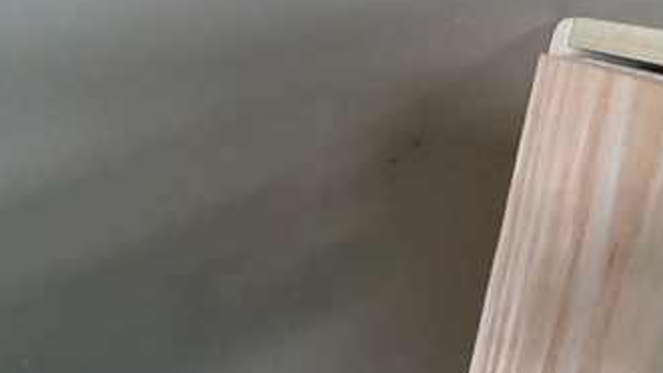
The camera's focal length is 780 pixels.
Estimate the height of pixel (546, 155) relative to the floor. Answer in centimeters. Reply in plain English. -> It's 14.2 centimeters up.
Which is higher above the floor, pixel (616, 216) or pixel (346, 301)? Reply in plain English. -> It's pixel (616, 216).
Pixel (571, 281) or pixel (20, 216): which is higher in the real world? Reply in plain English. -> It's pixel (571, 281).
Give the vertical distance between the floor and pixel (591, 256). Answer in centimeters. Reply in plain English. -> Its height is 17.0 centimeters.
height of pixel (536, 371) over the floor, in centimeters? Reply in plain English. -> Its height is 16.3 centimeters.
